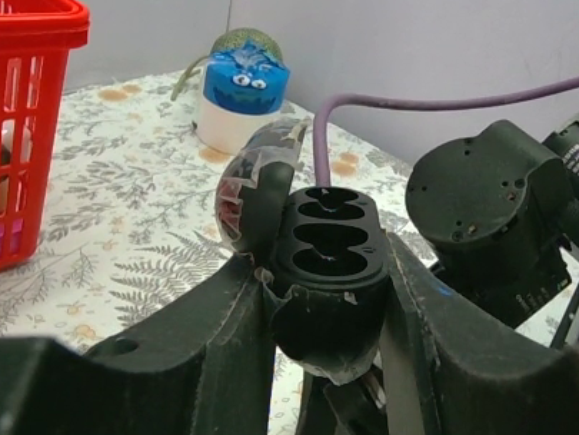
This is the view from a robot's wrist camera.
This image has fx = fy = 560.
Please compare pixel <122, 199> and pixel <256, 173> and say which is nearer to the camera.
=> Pixel <256, 173>.
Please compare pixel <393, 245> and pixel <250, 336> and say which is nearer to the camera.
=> Pixel <250, 336>.
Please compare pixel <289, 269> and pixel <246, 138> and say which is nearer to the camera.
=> Pixel <289, 269>.
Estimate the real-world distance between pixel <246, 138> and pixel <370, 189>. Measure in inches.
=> Around 7.3 inches.
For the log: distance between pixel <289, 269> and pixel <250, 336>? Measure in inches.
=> Around 0.8 inches.
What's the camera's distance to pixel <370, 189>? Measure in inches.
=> Around 30.4 inches.
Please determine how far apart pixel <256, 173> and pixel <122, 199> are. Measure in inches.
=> Around 22.1 inches.
